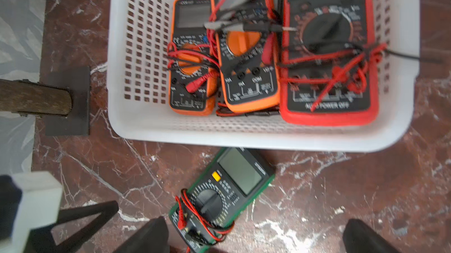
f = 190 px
[request] Specify the displacement of the fingertips to the red-and-black multimeter near x=328, y=0, resolved along the gripper's left-right, up-down and forward-back axes.
[reply] 74 mm to the right; 103 mm up; 159 mm forward
[request] how far ahead of the gripper tips is the orange multimeter near x=190, y=69 along its axis
[reply] 229 mm
[request] Left or right of the gripper: the orange multimeter near x=190, y=69?
[reply] left
[request] What vertical offset, in the gripper frame, lies between the orange multimeter near x=190, y=69 and the gripper's approach axis?
[reply] 21 mm up
